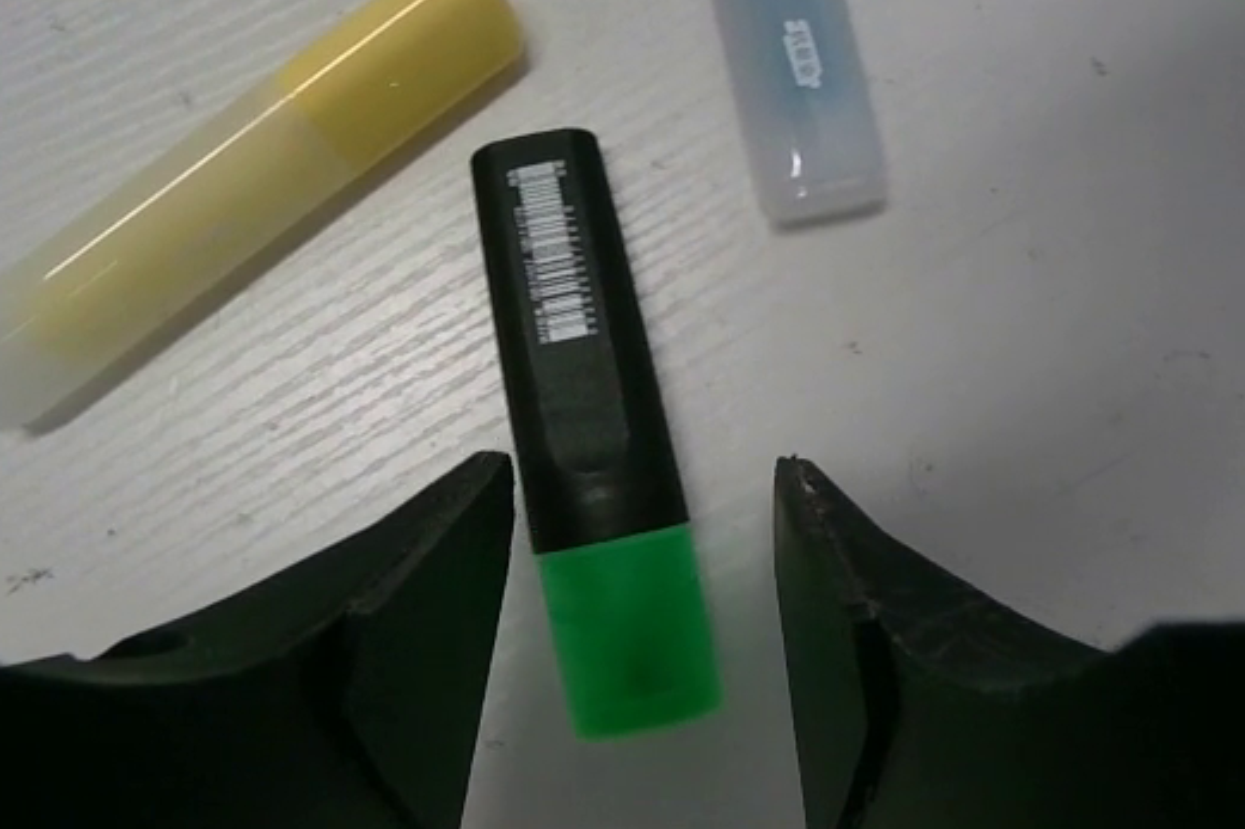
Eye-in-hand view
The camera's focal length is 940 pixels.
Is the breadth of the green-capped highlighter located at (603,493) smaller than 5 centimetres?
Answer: yes
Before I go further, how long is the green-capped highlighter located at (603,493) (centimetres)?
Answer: 10.4 centimetres
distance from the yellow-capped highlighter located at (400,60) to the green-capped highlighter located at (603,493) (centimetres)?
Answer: 8.2 centimetres
